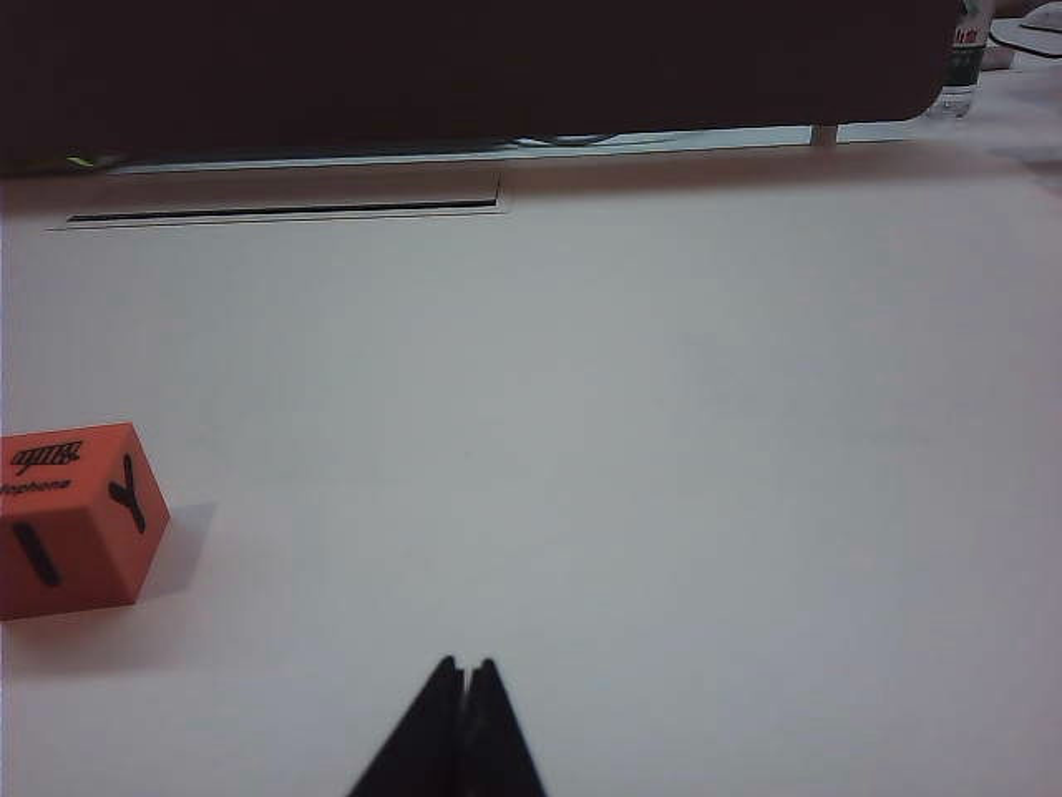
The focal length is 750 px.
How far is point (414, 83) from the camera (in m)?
0.703
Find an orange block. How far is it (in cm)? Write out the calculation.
Pixel: (77, 517)
Endpoints: (70, 429), (90, 609)
Size in the image = sqrt((90 - 70)**2 + (609 - 429)**2) = 181 px
Physical size ~ 6.9 cm
Depth = focal length * physical size / size in the image = 750 * 6.9 / 181 = 28.6 cm
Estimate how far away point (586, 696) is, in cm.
24.7
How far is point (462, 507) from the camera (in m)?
0.327
